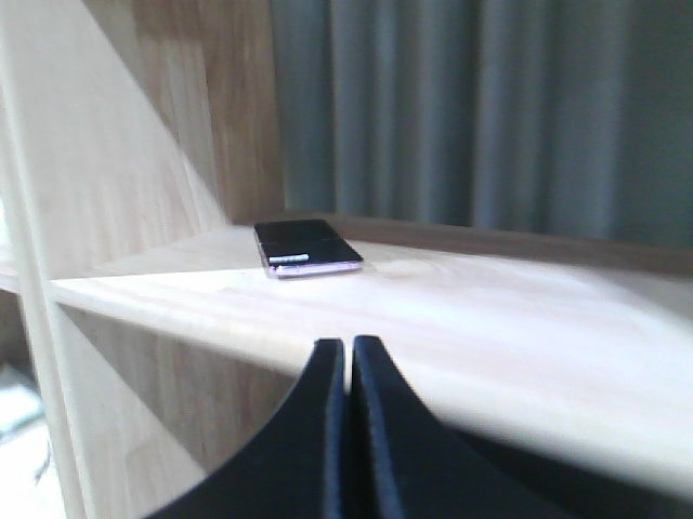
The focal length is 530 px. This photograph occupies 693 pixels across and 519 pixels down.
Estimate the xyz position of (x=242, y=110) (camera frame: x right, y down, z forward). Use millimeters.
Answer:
(-113, -143, 586)

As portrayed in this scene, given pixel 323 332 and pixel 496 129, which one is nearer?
pixel 323 332

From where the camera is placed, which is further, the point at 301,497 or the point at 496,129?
the point at 496,129

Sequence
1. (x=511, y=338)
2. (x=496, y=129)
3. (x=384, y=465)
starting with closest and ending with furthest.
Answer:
(x=384, y=465)
(x=511, y=338)
(x=496, y=129)

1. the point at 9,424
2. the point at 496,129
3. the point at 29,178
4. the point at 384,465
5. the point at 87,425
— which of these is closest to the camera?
the point at 384,465

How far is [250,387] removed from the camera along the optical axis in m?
0.618

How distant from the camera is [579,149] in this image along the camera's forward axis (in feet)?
1.883

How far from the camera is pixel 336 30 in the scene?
0.669 metres

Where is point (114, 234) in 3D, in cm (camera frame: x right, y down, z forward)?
(-19.8, -0.6, 46.0)

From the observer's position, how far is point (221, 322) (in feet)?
1.029

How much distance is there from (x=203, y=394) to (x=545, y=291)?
14.66 inches

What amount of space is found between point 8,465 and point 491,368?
737mm

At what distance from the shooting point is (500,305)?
1.088 ft

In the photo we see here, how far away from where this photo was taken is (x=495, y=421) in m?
0.231

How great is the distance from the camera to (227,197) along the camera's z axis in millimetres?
566

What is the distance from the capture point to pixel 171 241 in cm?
50.8

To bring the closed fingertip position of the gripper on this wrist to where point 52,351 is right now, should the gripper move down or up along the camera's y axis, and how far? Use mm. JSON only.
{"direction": "down", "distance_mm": 60}

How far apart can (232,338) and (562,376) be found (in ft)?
0.569

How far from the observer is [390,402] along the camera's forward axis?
8.4 centimetres

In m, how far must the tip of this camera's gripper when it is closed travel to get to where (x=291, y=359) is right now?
0.165

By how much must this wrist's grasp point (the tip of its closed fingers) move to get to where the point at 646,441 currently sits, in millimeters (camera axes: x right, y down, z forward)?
(115, 47, 85)

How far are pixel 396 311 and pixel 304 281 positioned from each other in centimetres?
8.3

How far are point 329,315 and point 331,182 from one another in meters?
0.388

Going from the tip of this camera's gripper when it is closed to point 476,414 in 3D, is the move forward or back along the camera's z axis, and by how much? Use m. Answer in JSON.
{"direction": "forward", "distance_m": 0.114}

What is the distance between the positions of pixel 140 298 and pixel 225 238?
0.518 ft

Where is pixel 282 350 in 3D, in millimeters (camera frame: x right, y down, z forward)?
(-34, 59, 284)
